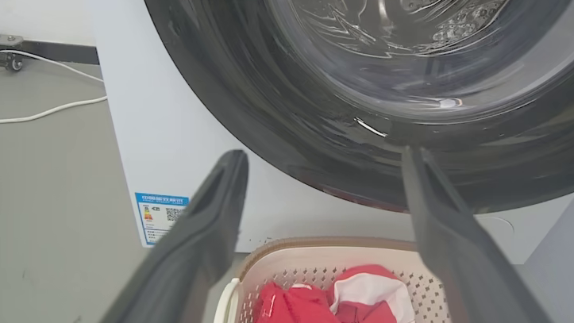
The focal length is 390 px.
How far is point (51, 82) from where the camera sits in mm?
1026

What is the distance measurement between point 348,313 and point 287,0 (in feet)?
1.24

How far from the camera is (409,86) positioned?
422 millimetres

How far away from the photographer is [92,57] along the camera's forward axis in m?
1.09

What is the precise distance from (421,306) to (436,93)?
299mm

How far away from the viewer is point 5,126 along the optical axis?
0.89 metres

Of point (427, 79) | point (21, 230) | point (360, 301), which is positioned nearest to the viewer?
point (427, 79)

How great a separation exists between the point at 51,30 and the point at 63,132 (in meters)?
0.37

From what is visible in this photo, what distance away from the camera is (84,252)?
0.66 metres

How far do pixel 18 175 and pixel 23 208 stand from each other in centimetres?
9.1

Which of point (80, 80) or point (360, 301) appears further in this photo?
point (80, 80)

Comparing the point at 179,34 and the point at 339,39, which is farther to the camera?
the point at 339,39

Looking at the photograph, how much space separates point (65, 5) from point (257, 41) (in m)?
0.87

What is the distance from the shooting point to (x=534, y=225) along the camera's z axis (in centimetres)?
55.9

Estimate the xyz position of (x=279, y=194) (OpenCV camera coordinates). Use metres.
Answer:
(-0.009, 0.043, 0.530)

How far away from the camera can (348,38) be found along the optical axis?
16.58 inches

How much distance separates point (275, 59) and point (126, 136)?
205mm

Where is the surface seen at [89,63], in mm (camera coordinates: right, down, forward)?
(-520, -260, 1091)

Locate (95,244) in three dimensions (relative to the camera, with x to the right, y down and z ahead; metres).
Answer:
(-0.300, 0.129, 0.672)

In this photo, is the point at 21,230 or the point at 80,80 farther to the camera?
the point at 80,80

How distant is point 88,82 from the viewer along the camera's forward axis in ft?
3.40

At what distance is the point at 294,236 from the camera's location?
58.8 centimetres

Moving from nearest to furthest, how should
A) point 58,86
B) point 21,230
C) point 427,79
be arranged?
point 427,79, point 21,230, point 58,86
